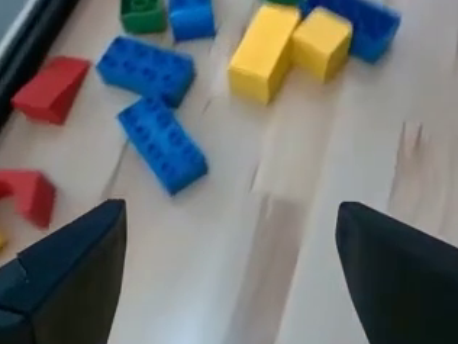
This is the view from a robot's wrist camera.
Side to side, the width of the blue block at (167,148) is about 3 cm.
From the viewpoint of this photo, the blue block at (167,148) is 30 cm away.
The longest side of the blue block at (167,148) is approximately 7 cm.
